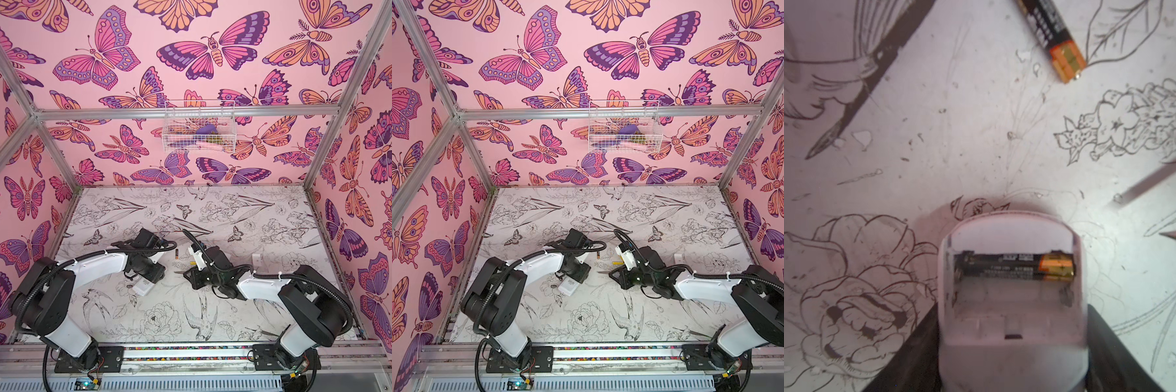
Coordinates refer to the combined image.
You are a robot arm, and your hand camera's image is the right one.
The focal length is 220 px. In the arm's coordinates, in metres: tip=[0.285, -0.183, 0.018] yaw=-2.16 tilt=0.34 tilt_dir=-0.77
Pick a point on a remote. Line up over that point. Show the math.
Remote: at (1012, 342)
Spot straight below the gripper: (1010, 318)
Error right in the image: about 0.000 m
Error up in the image: about 0.002 m
Image right, in the arm's axes = (cos(yaw), sin(yaw)) = (cos(-2.16), sin(-2.16)) = (-0.556, -0.831)
Image up, in the arm's axes = (-sin(yaw), cos(yaw)) = (0.831, -0.556)
Move = error right * image right + error up * image up = 0.000 * (-0.556, -0.831) + 0.002 * (0.831, -0.556) = (0.002, -0.001) m
Target = tip + move = (0.285, -0.183) + (0.002, -0.001) = (0.287, -0.184) m
Length of the move = sqrt(0.002^2 + (-0.001)^2) = 0.002 m
Lined up before the move (within 0.02 m)? 0.002 < 0.02, so yes
